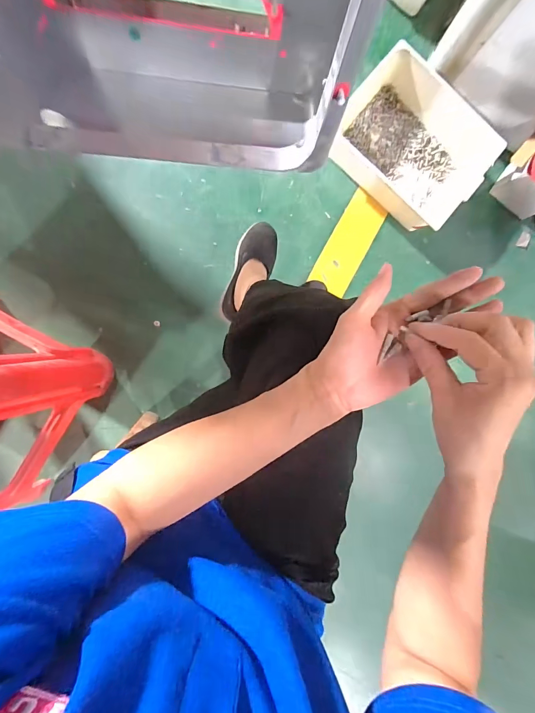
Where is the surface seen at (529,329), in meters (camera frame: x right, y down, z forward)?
(0.192, -0.020, 0.254)

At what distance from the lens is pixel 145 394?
853 mm

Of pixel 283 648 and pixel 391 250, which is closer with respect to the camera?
pixel 283 648

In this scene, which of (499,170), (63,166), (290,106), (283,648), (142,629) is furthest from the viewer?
(499,170)

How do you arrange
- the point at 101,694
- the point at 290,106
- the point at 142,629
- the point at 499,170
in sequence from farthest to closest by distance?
the point at 499,170, the point at 290,106, the point at 142,629, the point at 101,694

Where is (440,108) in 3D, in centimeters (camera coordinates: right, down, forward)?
(43.7, -62.6, 87.4)

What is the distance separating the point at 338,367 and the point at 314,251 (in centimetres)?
68.1

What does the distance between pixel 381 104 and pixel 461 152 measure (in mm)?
244

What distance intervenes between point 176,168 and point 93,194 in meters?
0.206

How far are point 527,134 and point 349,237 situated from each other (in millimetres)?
526

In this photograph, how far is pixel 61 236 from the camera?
2.740 ft

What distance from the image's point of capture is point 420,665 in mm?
301

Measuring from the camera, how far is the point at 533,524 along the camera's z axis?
977 millimetres

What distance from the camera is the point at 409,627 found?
1.038 ft

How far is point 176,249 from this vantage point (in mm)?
863

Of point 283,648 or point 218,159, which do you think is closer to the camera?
point 283,648

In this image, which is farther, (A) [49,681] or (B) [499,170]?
(B) [499,170]

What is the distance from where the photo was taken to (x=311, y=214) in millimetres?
907

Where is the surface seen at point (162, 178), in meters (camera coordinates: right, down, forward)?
(-0.256, -0.435, 0.847)

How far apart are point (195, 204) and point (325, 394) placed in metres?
0.752

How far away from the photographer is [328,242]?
2.982 feet

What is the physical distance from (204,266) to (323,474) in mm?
654

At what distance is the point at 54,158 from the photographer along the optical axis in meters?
0.798
